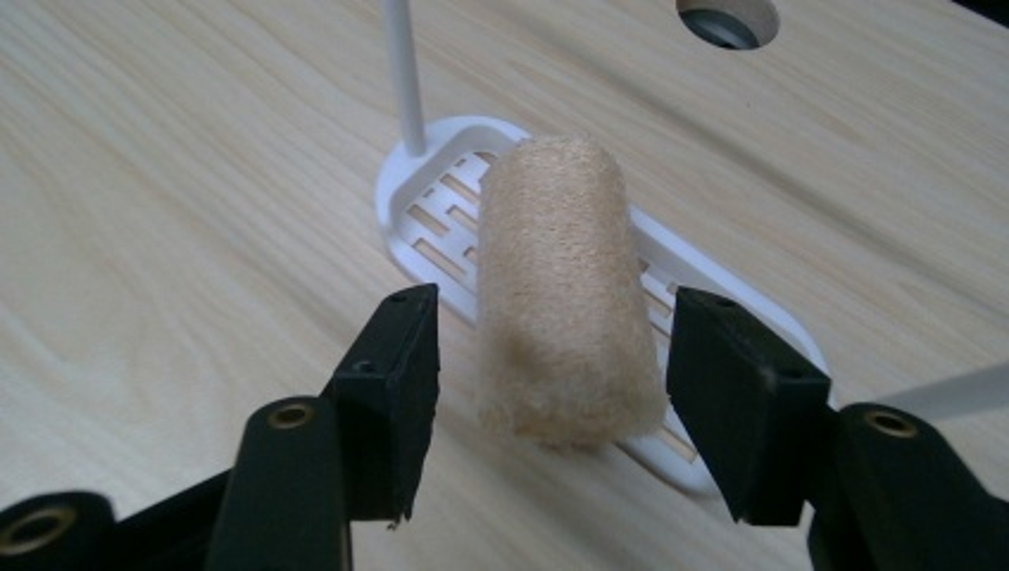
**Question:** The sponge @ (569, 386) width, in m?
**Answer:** roughly 0.042 metres

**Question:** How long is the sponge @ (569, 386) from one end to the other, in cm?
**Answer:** roughly 8.3 centimetres

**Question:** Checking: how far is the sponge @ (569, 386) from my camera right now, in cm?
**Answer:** roughly 12.0 centimetres

